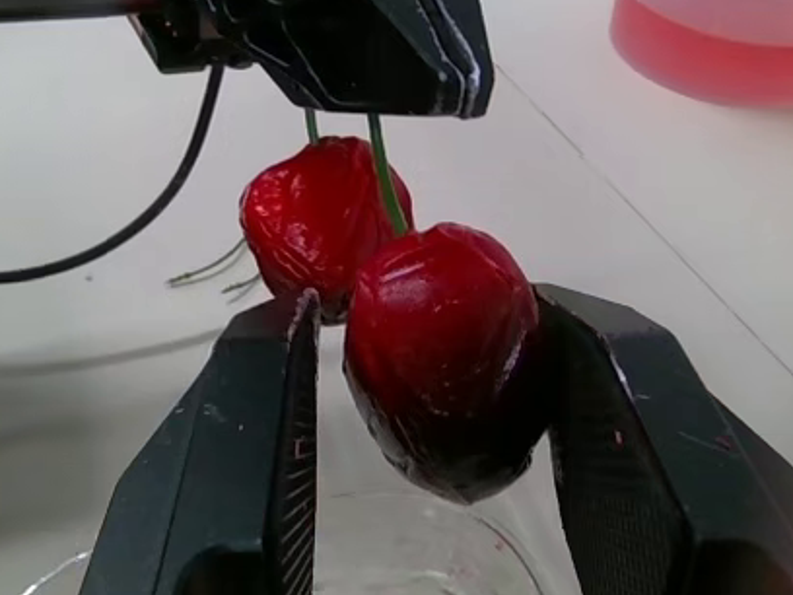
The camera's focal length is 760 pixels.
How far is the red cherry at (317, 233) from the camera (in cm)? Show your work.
Physical size ≈ 1.9 cm
Opposite edges: (253, 251), (388, 214)
Size in pixels = √((388 − 253)² + (251 − 214)²) = 140 px
Depth = focal length × physical size ÷ size in pixels = 760 × 1.9 ÷ 140 = 10.3 cm
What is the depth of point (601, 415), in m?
0.074
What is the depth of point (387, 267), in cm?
8.6
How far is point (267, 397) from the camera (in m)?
0.071
